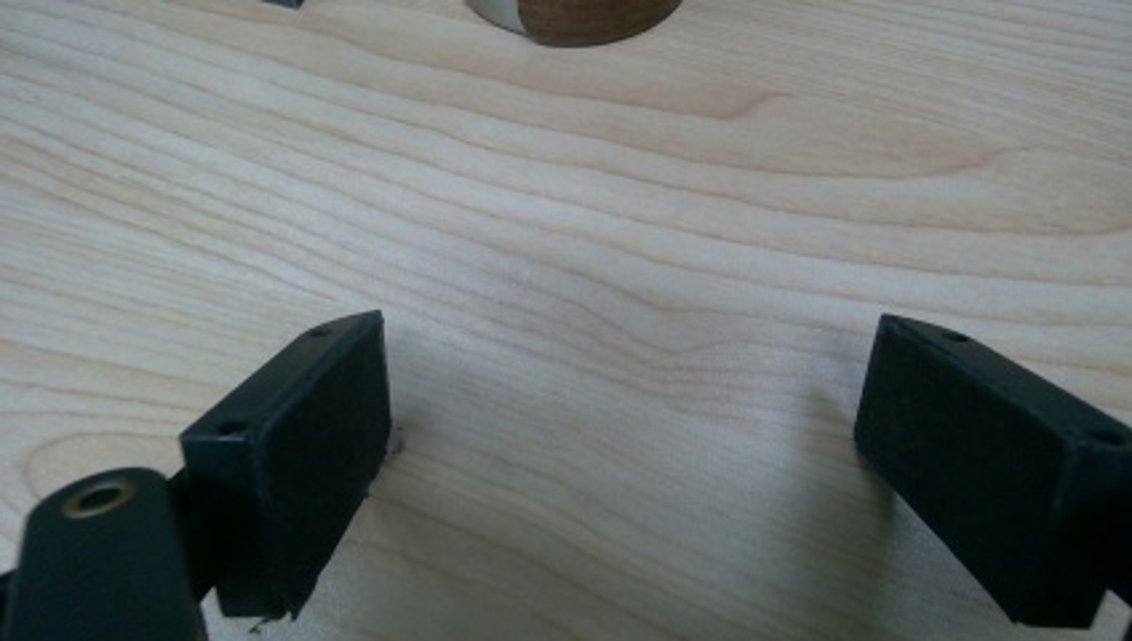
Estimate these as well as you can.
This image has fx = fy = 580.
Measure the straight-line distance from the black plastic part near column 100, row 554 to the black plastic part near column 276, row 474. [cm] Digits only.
1.7
